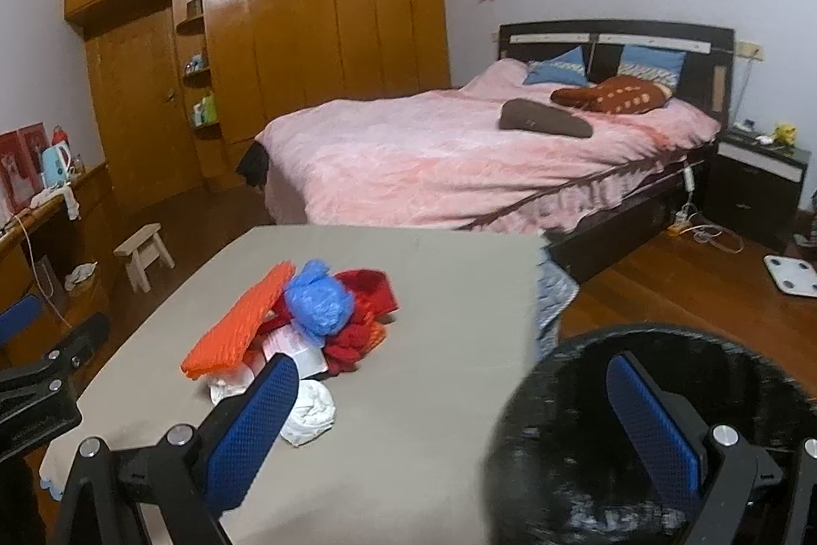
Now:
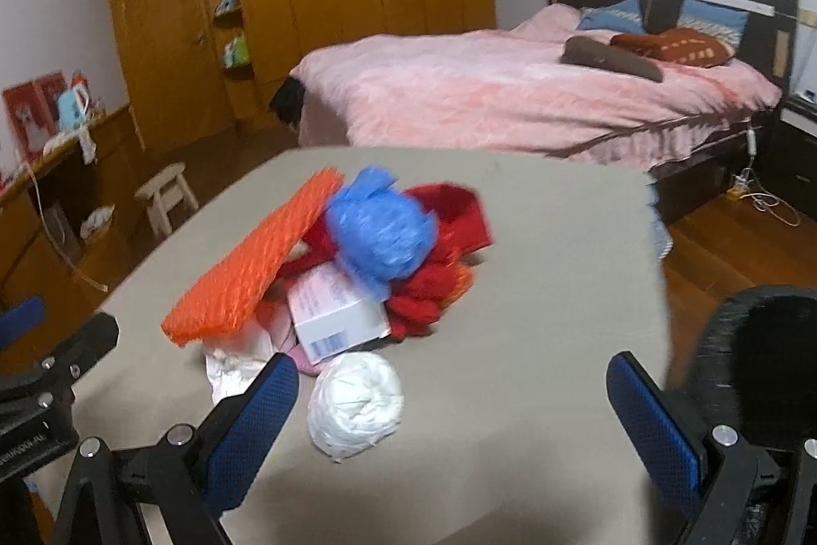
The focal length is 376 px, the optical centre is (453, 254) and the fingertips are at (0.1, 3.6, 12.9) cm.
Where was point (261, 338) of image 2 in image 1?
[246, 373]
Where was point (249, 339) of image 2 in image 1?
[239, 373]
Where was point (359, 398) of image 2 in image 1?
[306, 405]
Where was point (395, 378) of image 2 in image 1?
[328, 395]
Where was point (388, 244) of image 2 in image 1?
[321, 313]
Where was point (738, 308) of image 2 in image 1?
[579, 344]
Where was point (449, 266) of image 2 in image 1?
[366, 325]
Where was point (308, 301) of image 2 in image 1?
[276, 349]
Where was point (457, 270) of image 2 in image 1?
[372, 327]
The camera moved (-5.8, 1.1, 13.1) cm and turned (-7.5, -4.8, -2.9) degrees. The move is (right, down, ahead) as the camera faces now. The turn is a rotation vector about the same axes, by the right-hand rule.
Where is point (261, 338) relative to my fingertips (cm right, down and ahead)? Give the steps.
In image 1: (246, 373)
Lens distortion: too large to triangulate
Estimated depth ≈ 20.1 cm
Right of the camera ≈ -11.6 cm
Down from the camera ≈ 5.1 cm
From the fingertips = (right, down, depth) − fingertips = (-11.6, 5.1, 20.1) − (0.1, 3.6, 12.9) = (-11.7, 1.5, 7.2) cm
Between the fingers? no
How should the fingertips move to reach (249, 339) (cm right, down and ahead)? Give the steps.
In image 1: (239, 373)
Lens distortion: too large to triangulate
Estimated depth ≈ 19.4 cm
Right of the camera ≈ -12.1 cm
Down from the camera ≈ 5.0 cm
From the fingertips = (right, down, depth) − fingertips = (-12.1, 5.0, 19.4) − (0.1, 3.6, 12.9) = (-12.2, 1.4, 6.5) cm
Between the fingers? no
